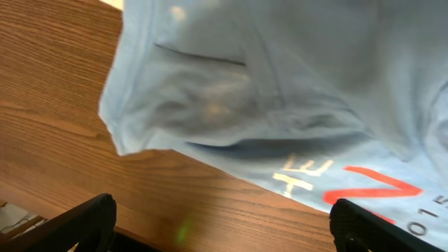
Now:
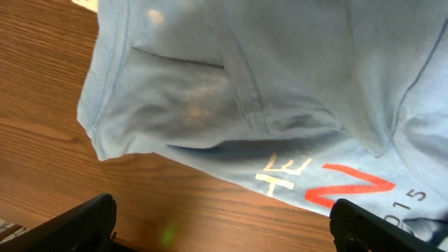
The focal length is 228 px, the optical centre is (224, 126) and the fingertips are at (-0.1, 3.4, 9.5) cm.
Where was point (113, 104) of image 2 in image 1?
[134, 100]
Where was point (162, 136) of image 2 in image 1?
[180, 133]
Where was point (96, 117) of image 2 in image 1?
[118, 112]
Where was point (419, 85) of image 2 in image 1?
out of view
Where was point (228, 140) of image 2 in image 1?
[247, 138]
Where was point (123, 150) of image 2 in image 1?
[142, 145]
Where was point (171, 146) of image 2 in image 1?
[189, 143]
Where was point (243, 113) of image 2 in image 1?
[264, 111]
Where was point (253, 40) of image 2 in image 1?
[277, 37]
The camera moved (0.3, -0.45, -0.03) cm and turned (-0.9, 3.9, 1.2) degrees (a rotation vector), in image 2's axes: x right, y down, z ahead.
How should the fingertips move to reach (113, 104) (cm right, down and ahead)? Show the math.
Match in image 1: (134, 100)
Lens distortion: small
Without the rotation = (134, 100) rotated by (0.9, -3.9, -1.2) degrees = (115, 98)
Disparity in y = 98 - 104 = -6 px, too small to triangulate
Depth by eye: about 18.0 cm
Right of the camera = (x - centre x) * depth / focal length = (113 - 224) * 18.0 / 228 = -8.8 cm
Down from the camera = (y - centre y) * depth / focal length = (104 - 126) * 18.0 / 228 = -1.7 cm
From the fingertips = (right, down, depth) - fingertips = (-8.8, -1.7, 18.0) - (-0.1, 3.4, 9.5) = (-8.7, -5.1, 8.5) cm
Would the fingertips close on that exact spot? no
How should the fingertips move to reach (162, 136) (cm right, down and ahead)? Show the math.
Match in image 1: (180, 133)
Lens distortion: small
Without the rotation = (180, 133) rotated by (0.9, -3.9, -1.2) degrees = (164, 131)
Disparity in y = 131 - 136 = -5 px, too small to triangulate
Depth by eye: about 18.0 cm
Right of the camera = (x - centre x) * depth / focal length = (162 - 224) * 18.0 / 228 = -4.9 cm
Down from the camera = (y - centre y) * depth / focal length = (136 - 126) * 18.0 / 228 = 0.8 cm
From the fingertips = (right, down, depth) - fingertips = (-4.9, 0.8, 18.0) - (-0.1, 3.4, 9.5) = (-4.8, -2.6, 8.5) cm
Would the fingertips close on that exact spot? no
